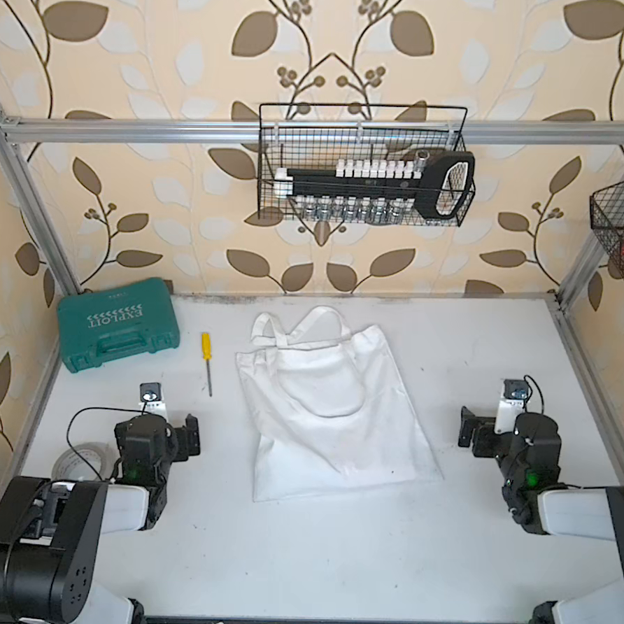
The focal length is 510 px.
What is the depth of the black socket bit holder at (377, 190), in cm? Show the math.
Edges: (374, 160), (380, 219)
Actual size ≈ 10.2 cm
Apparent size = sqrt((380 - 374)^2 + (219 - 160)^2) = 59 px
Depth = focal length * actual size / apparent size = 510 * 10.2 / 59 = 88.2 cm
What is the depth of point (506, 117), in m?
0.930
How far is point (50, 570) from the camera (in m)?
0.451
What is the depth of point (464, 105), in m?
0.905
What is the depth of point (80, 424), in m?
0.771
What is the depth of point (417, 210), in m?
0.892
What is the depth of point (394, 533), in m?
0.882
